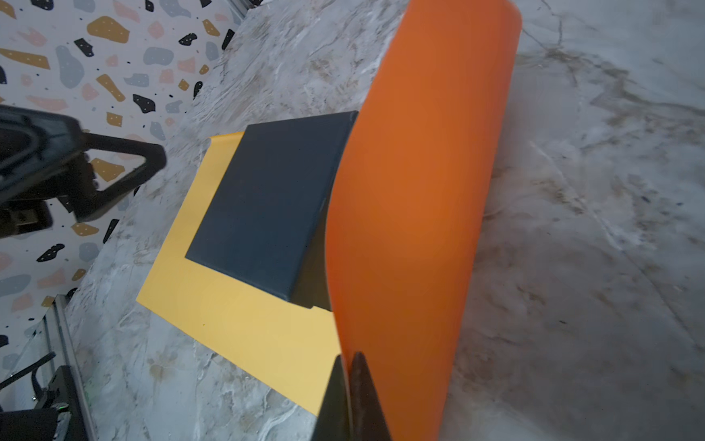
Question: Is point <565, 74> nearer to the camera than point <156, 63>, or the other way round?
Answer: point <565, 74>

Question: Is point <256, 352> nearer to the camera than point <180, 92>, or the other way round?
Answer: point <256, 352>

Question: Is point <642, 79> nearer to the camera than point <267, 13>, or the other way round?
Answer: point <642, 79>

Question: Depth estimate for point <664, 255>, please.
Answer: 14.6 cm

